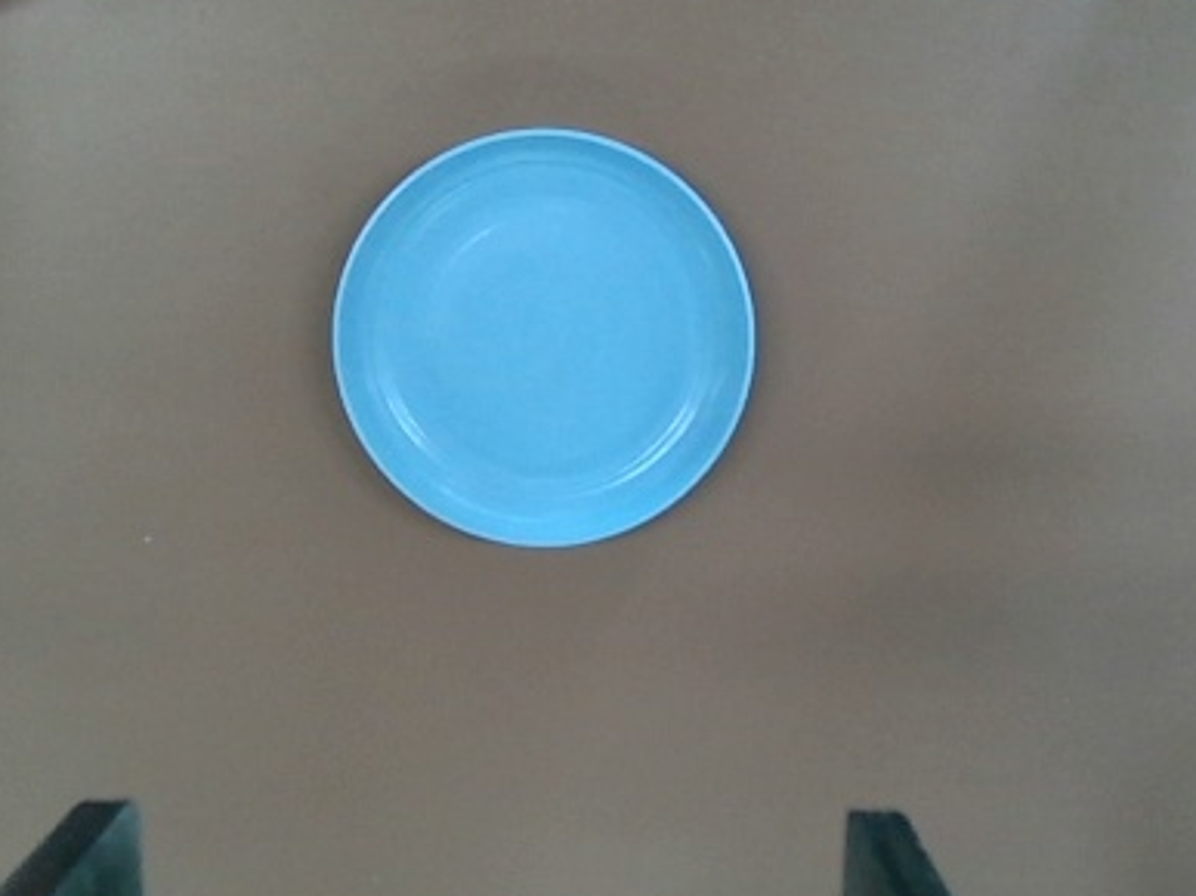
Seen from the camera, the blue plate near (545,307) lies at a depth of 58 centimetres.
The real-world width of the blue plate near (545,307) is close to 20 centimetres.
